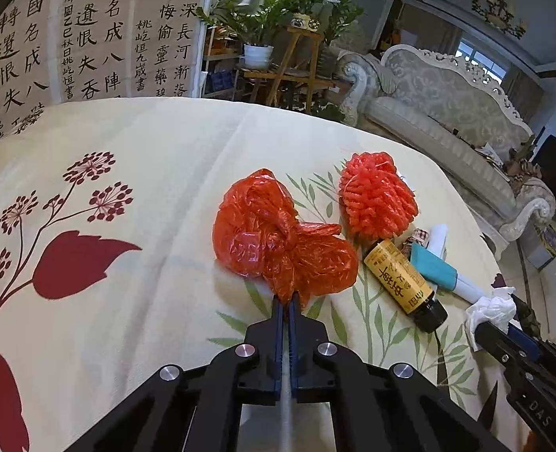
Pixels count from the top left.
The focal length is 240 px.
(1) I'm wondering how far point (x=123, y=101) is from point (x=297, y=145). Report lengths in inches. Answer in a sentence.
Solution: The segment joining point (x=297, y=145) and point (x=123, y=101) has a length of 11.0 in.
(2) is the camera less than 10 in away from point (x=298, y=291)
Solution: yes
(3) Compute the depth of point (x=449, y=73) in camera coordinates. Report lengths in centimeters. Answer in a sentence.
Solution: The distance between the lens and point (x=449, y=73) is 141.2 cm.
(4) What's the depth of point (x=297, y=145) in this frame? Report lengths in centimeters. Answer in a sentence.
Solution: Measured from the camera, point (x=297, y=145) is 25.8 cm away.
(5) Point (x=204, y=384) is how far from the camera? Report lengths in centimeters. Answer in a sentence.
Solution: The distance from the camera to point (x=204, y=384) is 5.8 cm.
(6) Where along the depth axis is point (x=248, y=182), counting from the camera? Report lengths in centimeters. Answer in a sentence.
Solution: Point (x=248, y=182) is at a depth of 12.5 cm.
